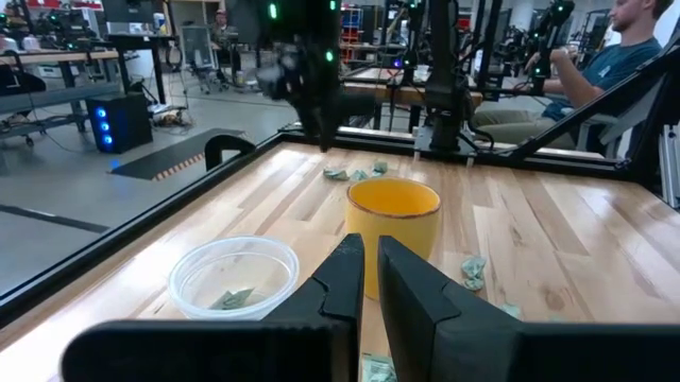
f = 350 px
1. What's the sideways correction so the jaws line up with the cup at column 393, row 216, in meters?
0.031 meters right, more or less.
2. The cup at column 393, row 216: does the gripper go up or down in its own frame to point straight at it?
It's down in the gripper's frame.
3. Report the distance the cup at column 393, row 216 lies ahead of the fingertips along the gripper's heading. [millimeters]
About 161 millimeters along the axis.
